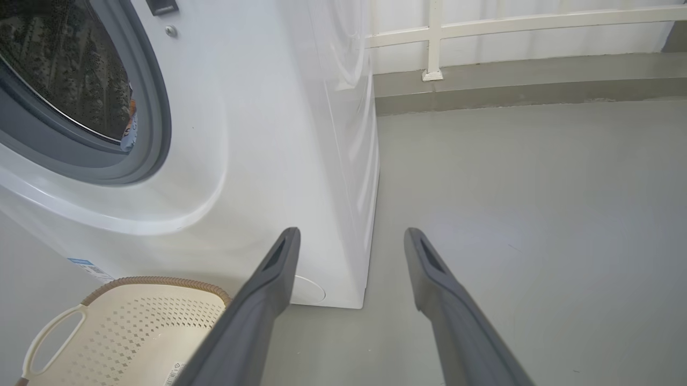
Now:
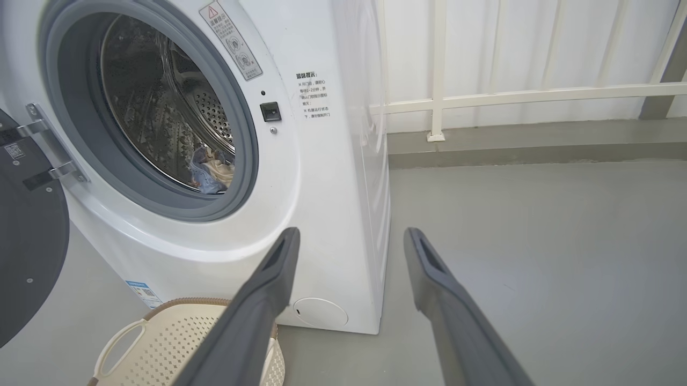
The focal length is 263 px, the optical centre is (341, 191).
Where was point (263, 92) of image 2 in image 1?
out of view
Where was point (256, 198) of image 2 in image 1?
[179, 146]
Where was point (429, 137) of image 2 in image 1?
[425, 75]
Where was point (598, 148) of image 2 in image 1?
[618, 84]
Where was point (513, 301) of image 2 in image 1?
[521, 263]
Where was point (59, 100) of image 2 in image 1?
out of view
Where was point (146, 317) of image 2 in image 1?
[84, 302]
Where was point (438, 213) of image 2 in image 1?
[434, 164]
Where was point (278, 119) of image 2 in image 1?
[172, 8]
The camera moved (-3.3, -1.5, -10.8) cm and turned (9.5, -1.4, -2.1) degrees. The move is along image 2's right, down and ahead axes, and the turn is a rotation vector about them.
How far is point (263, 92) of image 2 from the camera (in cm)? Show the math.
In image 1: out of view, so can't triangulate
Depth ≈ 28.7 cm
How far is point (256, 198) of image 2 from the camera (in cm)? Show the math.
In image 1: (179, 146)
Lens distortion: small
Corrected for the turn = (179, 146) rotated by (-9.5, 1.4, 2.1) degrees = (191, 185)
Disparity in x = 191 − 256 = -65 px
Pixels from centre = 191 − 341 = -150 px
Depth = (focal length × move right − pixels from centre × move ahead) / disparity = (263 × (-3.3) − (-150) × (-10.8)) / (-65) = (-867.9 − 1620) / (-65) = -2487.9 / (-65) = 38.3 cm
